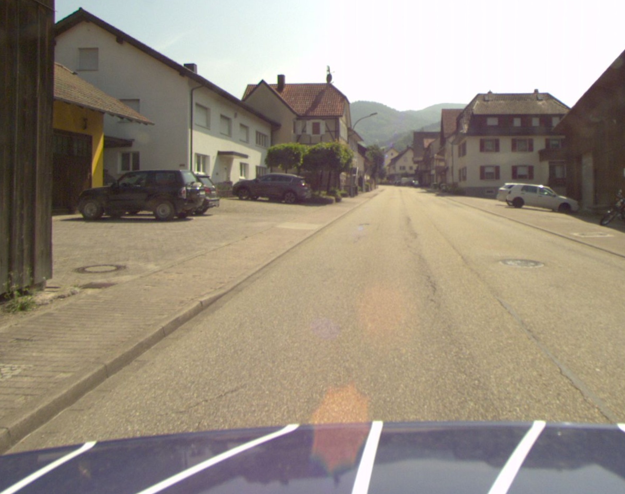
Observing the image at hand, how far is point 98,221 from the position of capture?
18005 millimetres

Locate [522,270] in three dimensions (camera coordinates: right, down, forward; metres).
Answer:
(3.90, 0.43, 8.44)

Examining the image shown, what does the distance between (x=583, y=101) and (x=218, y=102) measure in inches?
890

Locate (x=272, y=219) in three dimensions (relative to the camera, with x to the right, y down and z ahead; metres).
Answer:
(-1.46, -1.22, 20.05)

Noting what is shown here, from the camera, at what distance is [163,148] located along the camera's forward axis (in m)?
26.9

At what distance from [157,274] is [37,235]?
274cm

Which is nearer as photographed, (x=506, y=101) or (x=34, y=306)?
(x=34, y=306)

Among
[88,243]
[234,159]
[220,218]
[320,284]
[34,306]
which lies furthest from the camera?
[234,159]

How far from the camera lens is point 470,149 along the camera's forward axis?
49796 millimetres

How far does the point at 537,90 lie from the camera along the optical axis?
52.1 metres

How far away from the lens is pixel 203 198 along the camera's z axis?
1825 cm

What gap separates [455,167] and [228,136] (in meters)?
41.1

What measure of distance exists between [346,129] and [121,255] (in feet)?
133

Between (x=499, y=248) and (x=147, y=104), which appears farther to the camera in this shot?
(x=147, y=104)

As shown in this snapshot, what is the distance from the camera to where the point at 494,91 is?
53.0 m

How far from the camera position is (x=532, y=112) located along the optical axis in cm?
4801

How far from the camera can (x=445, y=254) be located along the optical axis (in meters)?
10.1

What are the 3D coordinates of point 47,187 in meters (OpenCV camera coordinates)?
(-3.25, -0.80, 6.52)

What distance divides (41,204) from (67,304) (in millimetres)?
1275

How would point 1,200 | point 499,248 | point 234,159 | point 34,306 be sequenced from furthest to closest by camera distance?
1. point 234,159
2. point 499,248
3. point 34,306
4. point 1,200

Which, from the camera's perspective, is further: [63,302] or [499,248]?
[499,248]

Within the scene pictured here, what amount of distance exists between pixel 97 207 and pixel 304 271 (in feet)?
37.4

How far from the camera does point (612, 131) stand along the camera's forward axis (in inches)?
922
